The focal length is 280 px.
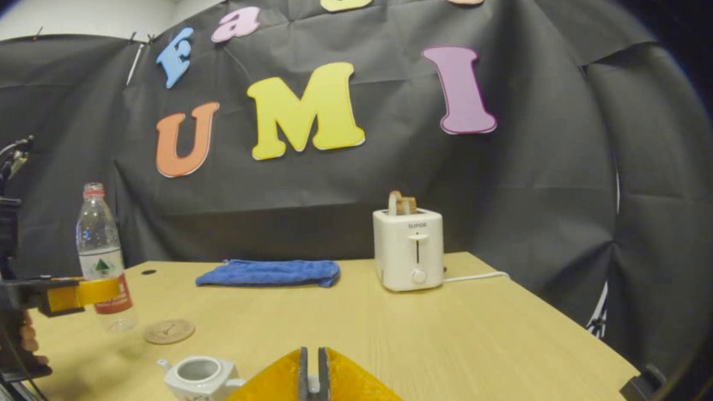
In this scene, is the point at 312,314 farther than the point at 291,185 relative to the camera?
No

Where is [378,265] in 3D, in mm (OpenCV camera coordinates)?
(53, 168, 607)

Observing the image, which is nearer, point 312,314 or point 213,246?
point 312,314

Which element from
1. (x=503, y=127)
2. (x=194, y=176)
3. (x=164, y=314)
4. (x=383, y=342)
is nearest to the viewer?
(x=383, y=342)

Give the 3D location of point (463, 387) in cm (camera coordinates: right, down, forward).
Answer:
(11.8, 20.4, 19.6)

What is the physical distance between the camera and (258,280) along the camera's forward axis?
569 mm

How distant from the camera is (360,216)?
736mm

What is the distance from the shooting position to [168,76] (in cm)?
91.6

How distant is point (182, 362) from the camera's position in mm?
171

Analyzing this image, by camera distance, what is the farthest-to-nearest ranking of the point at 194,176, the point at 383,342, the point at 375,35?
the point at 194,176 → the point at 375,35 → the point at 383,342

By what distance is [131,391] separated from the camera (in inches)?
5.82

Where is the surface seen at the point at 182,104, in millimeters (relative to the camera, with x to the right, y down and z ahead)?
(-681, -475, 884)

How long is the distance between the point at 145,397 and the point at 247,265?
517 millimetres

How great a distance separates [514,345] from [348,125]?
69.2 cm

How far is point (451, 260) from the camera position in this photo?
0.672 meters

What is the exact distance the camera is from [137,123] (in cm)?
89.6

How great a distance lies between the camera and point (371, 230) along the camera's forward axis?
73.6 centimetres

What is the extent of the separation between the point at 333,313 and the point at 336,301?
0.173 feet

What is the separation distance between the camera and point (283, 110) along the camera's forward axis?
0.791 meters

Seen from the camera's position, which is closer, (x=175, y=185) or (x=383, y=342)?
(x=383, y=342)

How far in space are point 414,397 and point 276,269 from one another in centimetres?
50.9

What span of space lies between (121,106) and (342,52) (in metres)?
1.129

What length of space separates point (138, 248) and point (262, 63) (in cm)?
99.6
